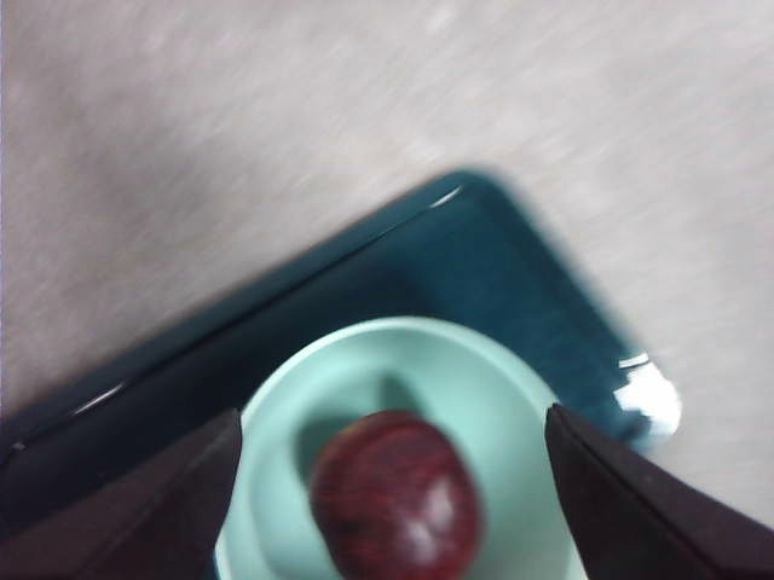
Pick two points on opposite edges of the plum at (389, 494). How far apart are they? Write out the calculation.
Actual span ≈ 5.7 cm
Edges: (310, 494), (475, 494)
Apparent span = 475 - 310 = 165 px
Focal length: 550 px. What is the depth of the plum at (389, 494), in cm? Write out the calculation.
Distance from the camera = focal length * actual span / apparent span = 550 * 5.7 / 165 = 19.0 cm
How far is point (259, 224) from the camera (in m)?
0.256
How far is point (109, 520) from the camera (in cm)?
7.9
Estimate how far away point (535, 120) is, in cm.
31.3
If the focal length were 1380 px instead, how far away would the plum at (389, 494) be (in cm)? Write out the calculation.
Distance from the camera = focal length * actual span / apparent span = 1380 * 5.7 / 165 = 47.7 cm
